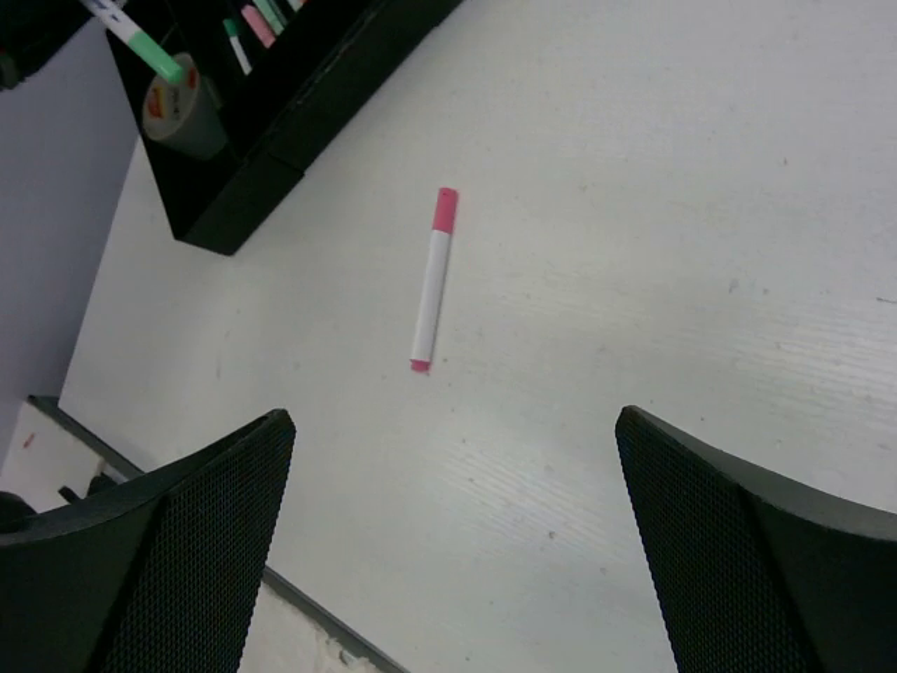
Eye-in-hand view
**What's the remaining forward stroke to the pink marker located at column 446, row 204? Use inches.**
around 8.7 inches

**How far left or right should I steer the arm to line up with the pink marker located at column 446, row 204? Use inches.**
0.3 inches left

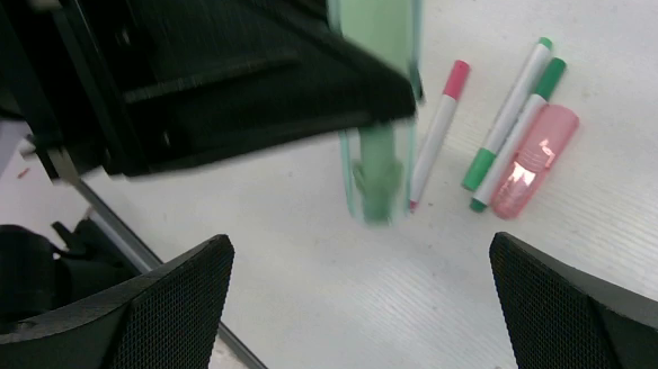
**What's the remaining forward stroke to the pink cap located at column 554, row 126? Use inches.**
around 5.5 inches

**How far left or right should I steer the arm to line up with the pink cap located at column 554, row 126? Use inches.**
5.1 inches right

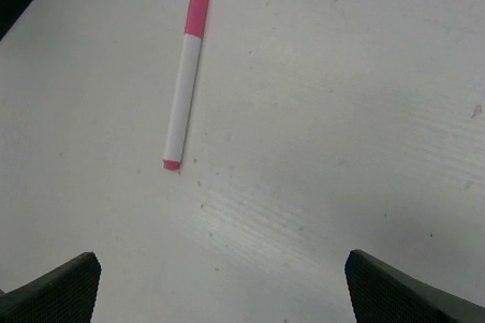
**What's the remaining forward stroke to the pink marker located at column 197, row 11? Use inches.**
around 7.7 inches

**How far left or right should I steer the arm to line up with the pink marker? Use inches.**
0.7 inches left

